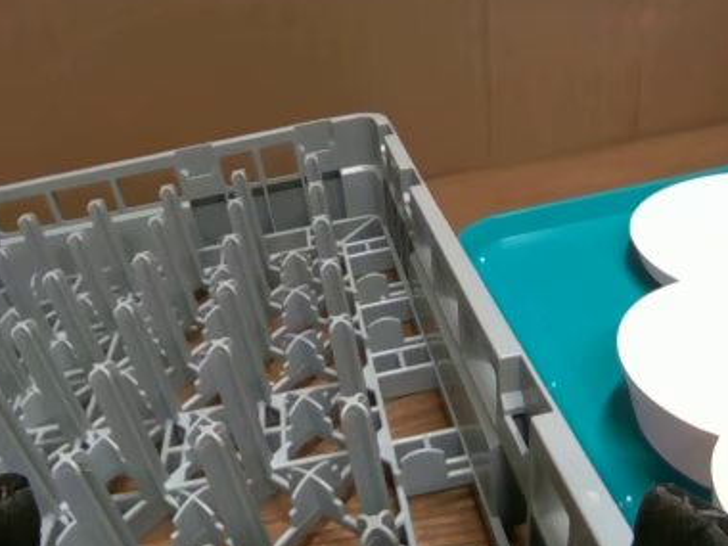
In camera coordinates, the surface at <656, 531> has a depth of nine centimetres.
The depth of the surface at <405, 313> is forty centimetres.
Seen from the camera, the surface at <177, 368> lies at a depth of thirty-eight centimetres.
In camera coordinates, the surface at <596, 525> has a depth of fifteen centimetres.
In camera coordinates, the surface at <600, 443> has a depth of thirty centimetres.
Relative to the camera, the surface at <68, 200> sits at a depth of fifty centimetres.
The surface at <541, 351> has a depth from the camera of thirty-seven centimetres.
